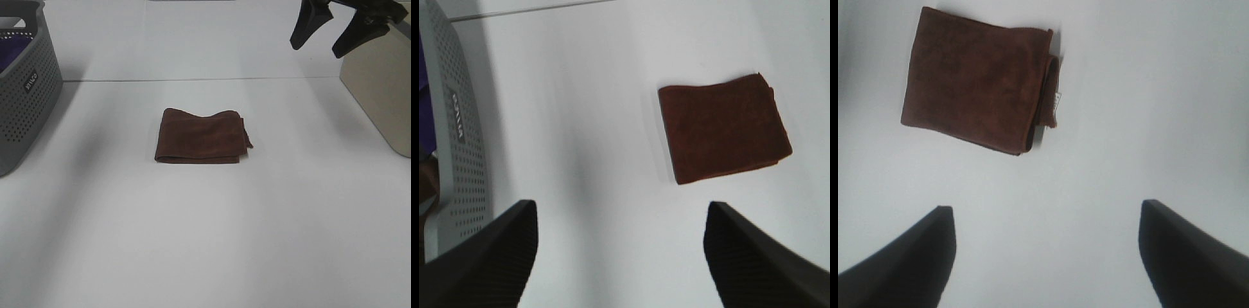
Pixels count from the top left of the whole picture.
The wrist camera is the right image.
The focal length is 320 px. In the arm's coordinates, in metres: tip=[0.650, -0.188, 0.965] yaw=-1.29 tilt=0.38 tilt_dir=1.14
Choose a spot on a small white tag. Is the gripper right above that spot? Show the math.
Small white tag: at (1058, 101)
Spot straight below the gripper: (1100, 149)
Error right in the picture ~ -0.048 m
Error up in the picture ~ 0.048 m
Picture right, in the arm's axes = (cos(yaw), sin(yaw)) = (cos(-1.29), sin(-1.29)) = (0.277, -0.961)
Picture up, in the arm's axes = (-sin(yaw), cos(yaw)) = (0.961, 0.277)
Move = error right * picture right + error up * picture up = -0.048 * (0.277, -0.961) + 0.048 * (0.961, 0.277) = (0.033, 0.059) m
Goal = tip + move = (0.650, -0.188) + (0.033, 0.059) = (0.683, -0.129) m
Length of the move = sqrt(0.033**2 + 0.059**2) = 0.068 m
Lined up (within 0.02 m)? 0.068 >= 0.02, so no
